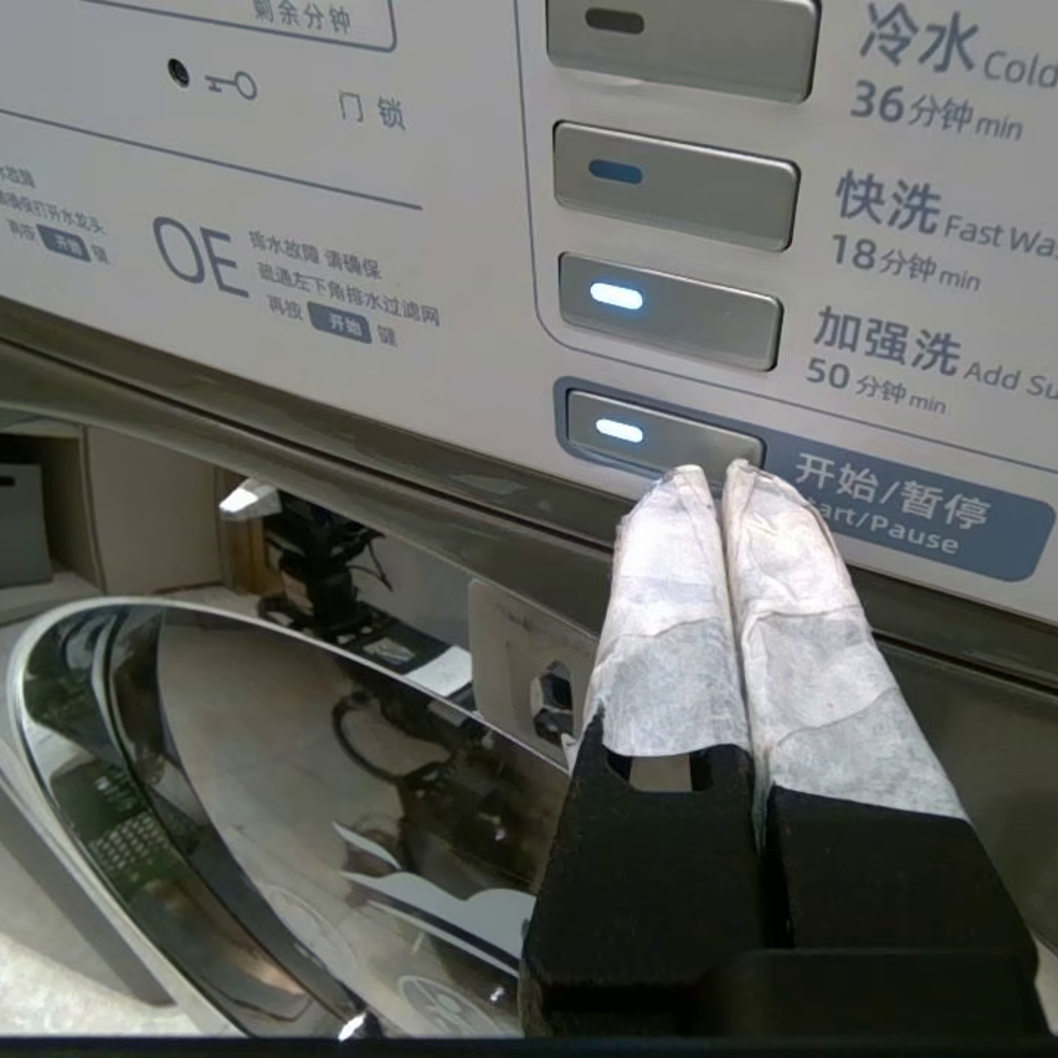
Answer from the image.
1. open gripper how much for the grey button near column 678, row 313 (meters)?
The width of the grey button near column 678, row 313 is 0.011 m.
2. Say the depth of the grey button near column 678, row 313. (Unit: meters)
From the viewpoint of this photo, the grey button near column 678, row 313 is 0.141 m away.
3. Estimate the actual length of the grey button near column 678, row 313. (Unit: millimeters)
The real-world length of the grey button near column 678, row 313 comes to approximately 35 mm.
